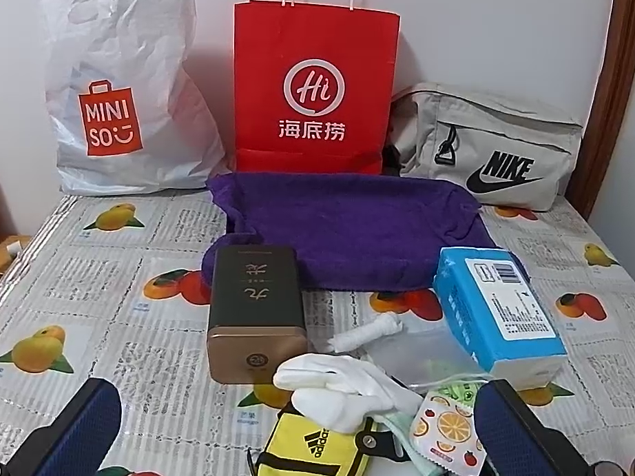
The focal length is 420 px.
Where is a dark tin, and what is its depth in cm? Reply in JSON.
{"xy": [257, 310], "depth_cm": 34.5}
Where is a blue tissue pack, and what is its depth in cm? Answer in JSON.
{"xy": [499, 317], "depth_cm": 36.1}
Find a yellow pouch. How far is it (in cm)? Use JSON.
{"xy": [313, 461], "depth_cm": 27.6}
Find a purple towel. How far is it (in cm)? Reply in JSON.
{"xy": [346, 224], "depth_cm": 56.6}
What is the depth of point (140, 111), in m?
0.49
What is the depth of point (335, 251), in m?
0.51
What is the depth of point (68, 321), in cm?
39.2
